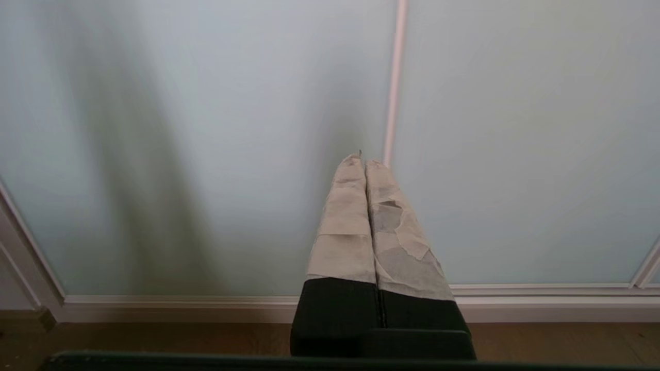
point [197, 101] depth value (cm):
60
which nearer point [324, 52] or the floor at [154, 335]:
point [324, 52]
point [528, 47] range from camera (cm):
55
